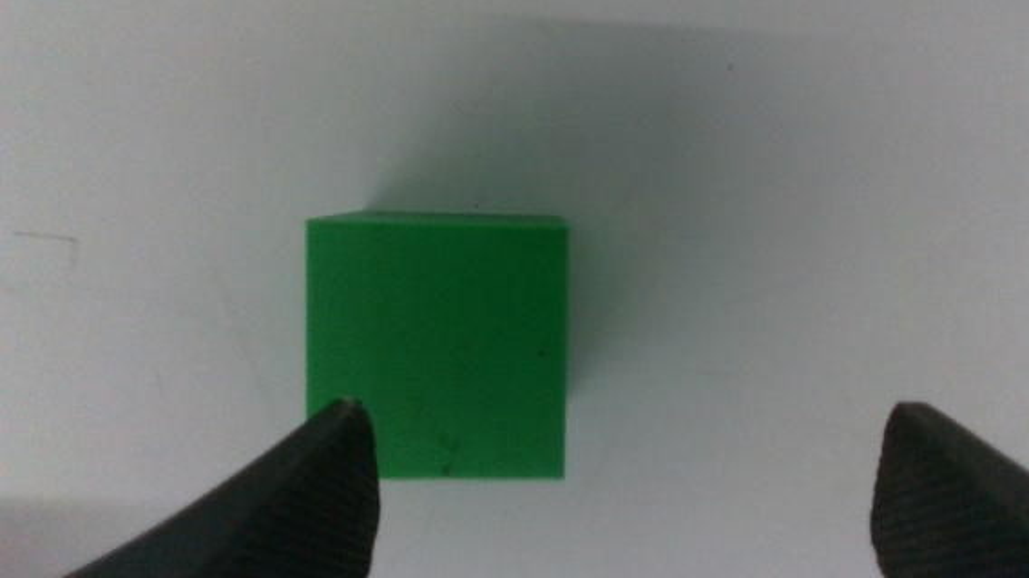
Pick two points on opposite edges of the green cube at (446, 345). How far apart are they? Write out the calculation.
True size ~ 4.8 cm
Endpoints: (308, 345), (566, 345)
Size in the image = 566 - 308 = 258 px
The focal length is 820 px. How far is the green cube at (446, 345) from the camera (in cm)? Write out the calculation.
Distance from the camera = focal length * true size / size in the image = 820 * 4.8 / 258 = 15.3 cm
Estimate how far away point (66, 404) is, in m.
0.199
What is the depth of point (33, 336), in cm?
19.8
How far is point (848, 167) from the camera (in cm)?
21.0
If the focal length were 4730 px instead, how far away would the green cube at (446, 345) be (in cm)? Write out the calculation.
Distance from the camera = focal length * true size / size in the image = 4730 * 4.8 / 258 = 88.0 cm
